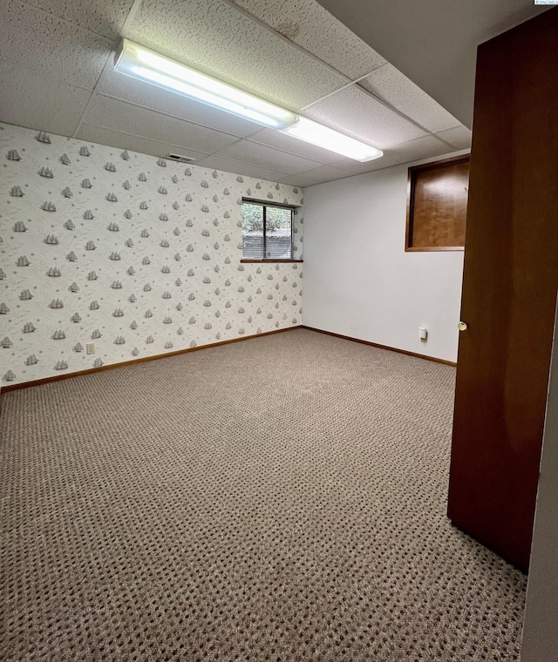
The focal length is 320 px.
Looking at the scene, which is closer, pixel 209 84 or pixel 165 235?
pixel 209 84

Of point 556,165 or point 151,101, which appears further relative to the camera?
point 151,101

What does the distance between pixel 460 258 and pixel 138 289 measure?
3.64 m

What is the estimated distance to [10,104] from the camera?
241 cm

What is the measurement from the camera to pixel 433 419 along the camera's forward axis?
248 centimetres

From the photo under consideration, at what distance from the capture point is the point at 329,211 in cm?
484

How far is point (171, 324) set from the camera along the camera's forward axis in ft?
13.3

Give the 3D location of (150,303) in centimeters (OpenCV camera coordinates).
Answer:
(-154, -33, 384)

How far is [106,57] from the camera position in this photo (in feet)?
6.15

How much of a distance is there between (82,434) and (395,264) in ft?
12.4

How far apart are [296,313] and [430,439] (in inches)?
140

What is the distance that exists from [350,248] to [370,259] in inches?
15.9

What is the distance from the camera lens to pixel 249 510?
159 centimetres

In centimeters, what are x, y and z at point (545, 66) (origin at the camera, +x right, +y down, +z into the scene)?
(90, -89, 108)

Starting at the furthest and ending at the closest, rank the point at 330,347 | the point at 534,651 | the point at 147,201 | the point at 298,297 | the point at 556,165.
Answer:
the point at 298,297 → the point at 330,347 → the point at 147,201 → the point at 556,165 → the point at 534,651

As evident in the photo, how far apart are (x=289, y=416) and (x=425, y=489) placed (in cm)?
108

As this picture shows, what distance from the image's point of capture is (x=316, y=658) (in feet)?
3.26

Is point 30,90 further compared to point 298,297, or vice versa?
point 298,297

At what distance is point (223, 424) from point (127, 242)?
2.41 metres

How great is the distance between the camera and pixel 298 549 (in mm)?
1378

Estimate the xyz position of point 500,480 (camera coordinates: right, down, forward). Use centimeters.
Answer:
(89, 60, 128)

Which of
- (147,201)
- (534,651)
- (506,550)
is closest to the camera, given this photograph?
(534,651)

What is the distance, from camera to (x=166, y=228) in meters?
3.83
